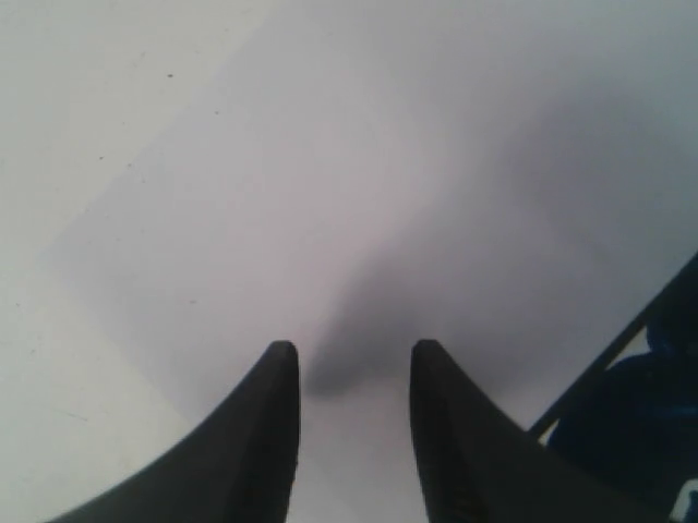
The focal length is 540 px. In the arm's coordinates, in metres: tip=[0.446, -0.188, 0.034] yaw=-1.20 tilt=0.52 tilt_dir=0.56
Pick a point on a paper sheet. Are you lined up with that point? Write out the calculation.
Paper sheet: at (327, 162)
Spot straight below the gripper: (357, 375)
Gap right in the picture ≈ -0.007 m
Gap up in the picture ≈ 0.053 m
Picture right, in the arm's axes = (cos(yaw), sin(yaw)) = (cos(-1.20), sin(-1.20)) = (0.362, -0.932)
Picture up, in the arm's axes = (-sin(yaw), cos(yaw)) = (0.932, 0.362)
Move = gap right × picture right + gap up × picture up = -0.007 × (0.362, -0.932) + 0.053 × (0.932, 0.362) = (0.047, 0.026) m
New position = tip + move = (0.446, -0.188) + (0.047, 0.026) = (0.493, -0.162) m
Distance to move = √(0.047² + 0.026²) = 0.054 m
Lined up (within 0.02 m)? 0.054 ≥ 0.02, so no
